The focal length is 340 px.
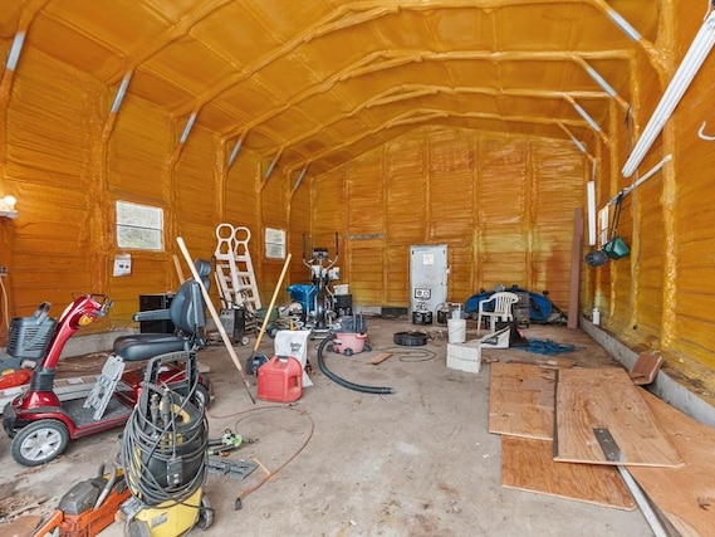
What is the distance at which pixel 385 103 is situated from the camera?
713cm

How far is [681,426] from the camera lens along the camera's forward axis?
2194 mm

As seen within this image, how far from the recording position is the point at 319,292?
6628mm

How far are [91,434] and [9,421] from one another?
1.46ft

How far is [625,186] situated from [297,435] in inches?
213

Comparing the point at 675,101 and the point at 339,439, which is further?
the point at 675,101

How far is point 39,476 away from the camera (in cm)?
212

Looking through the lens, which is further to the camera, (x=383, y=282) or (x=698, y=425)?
(x=383, y=282)

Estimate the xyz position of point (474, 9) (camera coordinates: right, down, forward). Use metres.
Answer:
(1.51, -3.31, 4.34)

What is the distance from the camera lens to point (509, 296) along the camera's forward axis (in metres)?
6.14

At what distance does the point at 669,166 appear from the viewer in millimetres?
3201

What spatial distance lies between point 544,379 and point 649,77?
3631 millimetres

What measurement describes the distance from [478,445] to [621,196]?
4.38m

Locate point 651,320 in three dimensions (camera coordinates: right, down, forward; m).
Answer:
(3.32, 0.58, 3.72)

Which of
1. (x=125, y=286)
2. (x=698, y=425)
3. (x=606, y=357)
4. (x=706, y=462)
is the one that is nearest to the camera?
(x=706, y=462)

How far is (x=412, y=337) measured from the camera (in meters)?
5.36

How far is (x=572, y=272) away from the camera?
693 cm

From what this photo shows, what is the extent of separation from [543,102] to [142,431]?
7.33 meters

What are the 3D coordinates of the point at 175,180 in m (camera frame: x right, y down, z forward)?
(-3.21, -1.56, 6.25)

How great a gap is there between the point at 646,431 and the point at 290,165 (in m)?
8.45

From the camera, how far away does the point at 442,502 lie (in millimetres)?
1785

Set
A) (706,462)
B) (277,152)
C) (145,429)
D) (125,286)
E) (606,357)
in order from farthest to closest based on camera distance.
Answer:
(277,152)
(125,286)
(606,357)
(706,462)
(145,429)

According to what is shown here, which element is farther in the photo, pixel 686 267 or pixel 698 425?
pixel 686 267
